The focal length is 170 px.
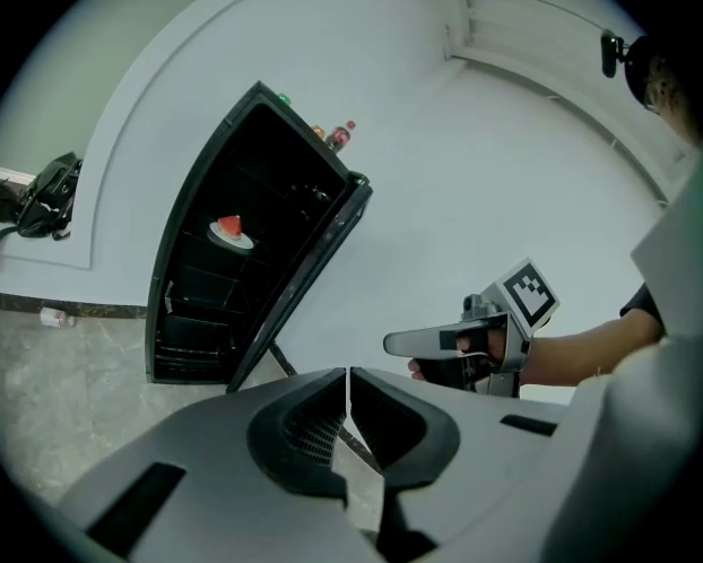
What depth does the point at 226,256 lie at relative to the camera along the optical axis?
0.63 metres

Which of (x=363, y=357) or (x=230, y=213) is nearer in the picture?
(x=230, y=213)

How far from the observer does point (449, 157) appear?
26.15 inches

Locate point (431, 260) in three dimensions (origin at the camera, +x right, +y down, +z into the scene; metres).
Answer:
(0.348, -0.092, 0.706)

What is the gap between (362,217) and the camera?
0.83 meters

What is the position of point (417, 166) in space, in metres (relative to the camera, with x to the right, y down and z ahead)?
(0.327, -0.566, 0.722)

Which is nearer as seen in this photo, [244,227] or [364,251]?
[244,227]

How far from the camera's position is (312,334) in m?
0.94

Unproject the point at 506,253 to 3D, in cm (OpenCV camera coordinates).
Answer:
(65.8, -11.8, 57.7)

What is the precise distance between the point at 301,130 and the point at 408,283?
0.67 m

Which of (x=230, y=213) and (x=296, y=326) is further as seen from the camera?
(x=296, y=326)

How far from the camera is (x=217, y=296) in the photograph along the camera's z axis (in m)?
0.71

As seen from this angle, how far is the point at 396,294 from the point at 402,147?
0.77 m

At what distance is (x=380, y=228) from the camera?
2.618ft

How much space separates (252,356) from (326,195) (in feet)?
2.14

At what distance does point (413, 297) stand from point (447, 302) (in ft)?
0.49

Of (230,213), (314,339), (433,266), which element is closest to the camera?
(230,213)

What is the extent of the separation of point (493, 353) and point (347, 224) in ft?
1.50

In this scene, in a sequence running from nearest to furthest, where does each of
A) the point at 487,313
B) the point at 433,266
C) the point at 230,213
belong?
the point at 487,313
the point at 230,213
the point at 433,266

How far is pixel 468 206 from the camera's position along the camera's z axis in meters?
0.64

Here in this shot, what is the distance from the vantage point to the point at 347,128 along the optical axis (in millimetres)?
446

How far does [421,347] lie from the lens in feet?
0.55

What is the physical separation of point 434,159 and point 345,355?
1.10 metres
